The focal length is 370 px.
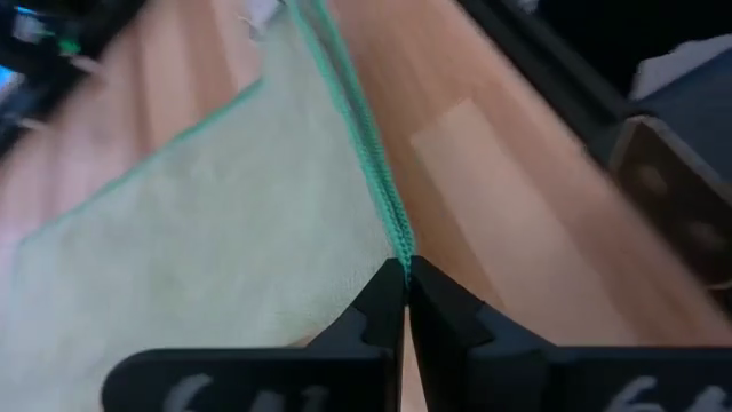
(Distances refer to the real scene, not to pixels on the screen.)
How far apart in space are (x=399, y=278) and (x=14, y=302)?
420mm

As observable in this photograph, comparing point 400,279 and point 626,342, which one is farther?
point 626,342

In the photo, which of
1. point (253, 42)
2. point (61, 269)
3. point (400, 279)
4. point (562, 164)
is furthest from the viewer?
point (61, 269)

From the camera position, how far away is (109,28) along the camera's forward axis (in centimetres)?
40.1

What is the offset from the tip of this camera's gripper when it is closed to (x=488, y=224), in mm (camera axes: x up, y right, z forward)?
(13, 38, 39)

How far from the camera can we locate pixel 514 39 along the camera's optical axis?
16.6 centimetres

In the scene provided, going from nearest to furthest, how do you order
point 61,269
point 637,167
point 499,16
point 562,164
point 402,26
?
1. point 637,167
2. point 562,164
3. point 499,16
4. point 402,26
5. point 61,269

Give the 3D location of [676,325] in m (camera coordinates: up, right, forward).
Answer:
(-0.035, 0.093, 0.111)

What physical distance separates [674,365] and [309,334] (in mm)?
157

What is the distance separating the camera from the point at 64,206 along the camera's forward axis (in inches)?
13.63

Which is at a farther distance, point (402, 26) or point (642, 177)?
point (402, 26)

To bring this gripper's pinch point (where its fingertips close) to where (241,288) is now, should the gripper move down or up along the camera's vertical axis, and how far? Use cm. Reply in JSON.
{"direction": "down", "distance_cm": 2.4}

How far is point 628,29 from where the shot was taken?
0.464ft

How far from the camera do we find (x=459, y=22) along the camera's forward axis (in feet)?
0.604

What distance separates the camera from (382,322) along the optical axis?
66mm

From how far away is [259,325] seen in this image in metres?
0.190

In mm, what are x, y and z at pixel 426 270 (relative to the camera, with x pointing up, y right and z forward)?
(-15, 14, 94)

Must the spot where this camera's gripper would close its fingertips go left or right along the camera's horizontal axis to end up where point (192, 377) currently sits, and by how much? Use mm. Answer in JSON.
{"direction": "left", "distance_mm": 27}

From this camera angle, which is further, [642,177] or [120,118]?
[120,118]

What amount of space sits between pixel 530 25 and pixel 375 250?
0.399ft

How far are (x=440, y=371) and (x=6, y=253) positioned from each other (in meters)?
0.497

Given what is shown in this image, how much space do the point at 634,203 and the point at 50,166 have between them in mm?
511

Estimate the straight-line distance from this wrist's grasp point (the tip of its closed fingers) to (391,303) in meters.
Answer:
0.036

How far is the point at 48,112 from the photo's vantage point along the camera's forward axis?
430 millimetres

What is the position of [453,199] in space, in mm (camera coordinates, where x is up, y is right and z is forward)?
(4, 36, 158)

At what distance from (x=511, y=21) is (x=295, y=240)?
0.487 feet

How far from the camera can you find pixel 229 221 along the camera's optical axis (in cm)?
22.5
